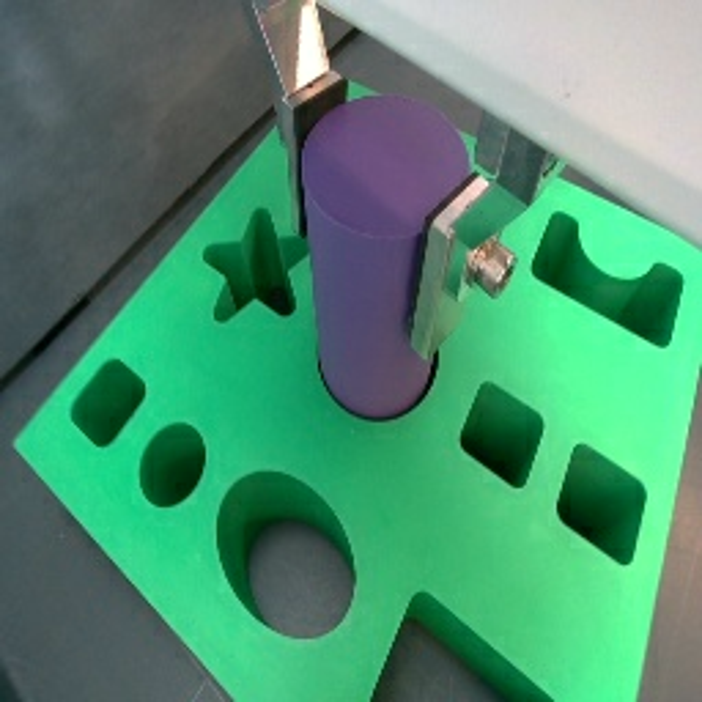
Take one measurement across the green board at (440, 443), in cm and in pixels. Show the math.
Physical size ≈ 25.1 cm
Endpoints: (61, 385), (676, 480)
Size in the image = sqrt((676 - 61)^2 + (480 - 385)^2) = 622 px
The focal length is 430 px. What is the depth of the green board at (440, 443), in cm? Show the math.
Depth = focal length * physical size / size in the image = 430 * 25.1 / 622 = 17.4 cm
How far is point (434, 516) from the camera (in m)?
0.16
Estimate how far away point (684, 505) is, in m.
0.20
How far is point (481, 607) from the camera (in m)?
0.14
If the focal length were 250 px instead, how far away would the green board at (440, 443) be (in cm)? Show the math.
Depth = focal length * physical size / size in the image = 250 * 25.1 / 622 = 10.1 cm
